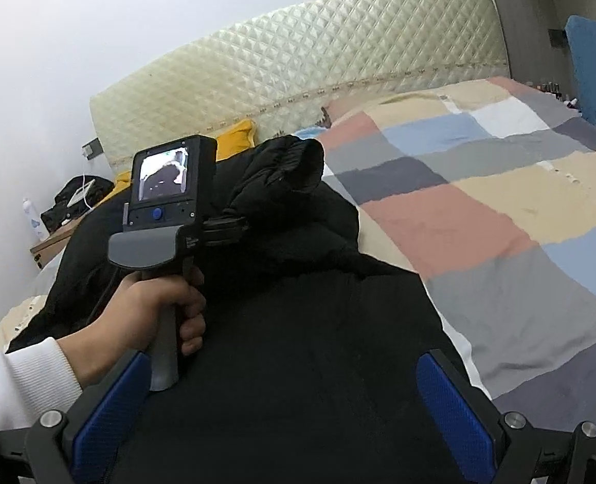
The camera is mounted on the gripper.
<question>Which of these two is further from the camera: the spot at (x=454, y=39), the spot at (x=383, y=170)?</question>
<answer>The spot at (x=454, y=39)</answer>
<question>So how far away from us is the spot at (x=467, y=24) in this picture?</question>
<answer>About 868mm</answer>
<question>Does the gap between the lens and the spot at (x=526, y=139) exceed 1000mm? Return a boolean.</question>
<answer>False</answer>
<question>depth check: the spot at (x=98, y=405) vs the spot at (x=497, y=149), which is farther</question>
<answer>The spot at (x=497, y=149)</answer>
